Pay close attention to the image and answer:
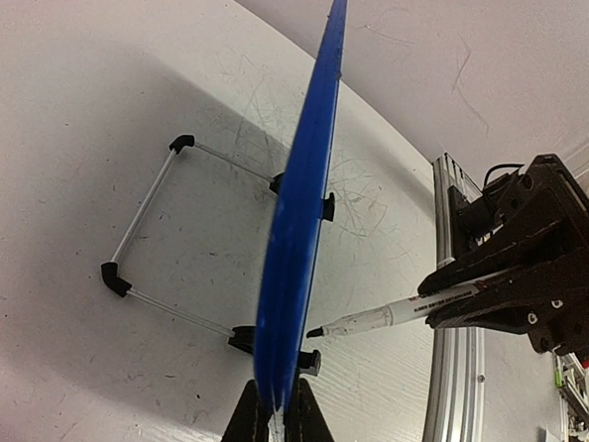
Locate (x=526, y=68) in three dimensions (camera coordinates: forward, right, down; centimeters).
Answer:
(49.3, 44.2, -28.5)

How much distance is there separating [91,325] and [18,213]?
0.314 ft

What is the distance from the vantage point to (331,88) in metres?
0.068

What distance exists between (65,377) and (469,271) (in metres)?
0.228

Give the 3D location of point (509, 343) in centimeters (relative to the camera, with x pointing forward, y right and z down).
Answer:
(49.3, 38.4, 21.7)

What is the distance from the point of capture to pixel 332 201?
363 mm

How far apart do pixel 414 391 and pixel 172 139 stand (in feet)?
1.174

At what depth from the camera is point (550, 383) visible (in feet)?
1.813

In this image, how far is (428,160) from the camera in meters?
0.682

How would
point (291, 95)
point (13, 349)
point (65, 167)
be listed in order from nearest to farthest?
point (13, 349), point (65, 167), point (291, 95)

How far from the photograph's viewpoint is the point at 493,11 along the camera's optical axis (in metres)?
0.451

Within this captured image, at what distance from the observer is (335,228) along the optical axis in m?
0.370

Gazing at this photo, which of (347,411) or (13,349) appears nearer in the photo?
(13,349)

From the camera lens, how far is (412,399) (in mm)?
308

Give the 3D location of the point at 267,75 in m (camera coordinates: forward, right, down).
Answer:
(0.459, -0.038, -0.211)

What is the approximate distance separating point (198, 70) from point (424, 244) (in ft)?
1.290

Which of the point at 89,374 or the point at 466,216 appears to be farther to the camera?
the point at 466,216

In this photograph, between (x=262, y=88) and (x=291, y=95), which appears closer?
(x=262, y=88)

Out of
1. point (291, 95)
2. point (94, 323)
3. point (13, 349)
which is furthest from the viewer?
point (291, 95)

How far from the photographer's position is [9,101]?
0.207 m

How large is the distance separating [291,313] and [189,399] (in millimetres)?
183

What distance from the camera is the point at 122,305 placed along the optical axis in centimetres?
20.0

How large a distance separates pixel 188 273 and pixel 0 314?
0.140 meters
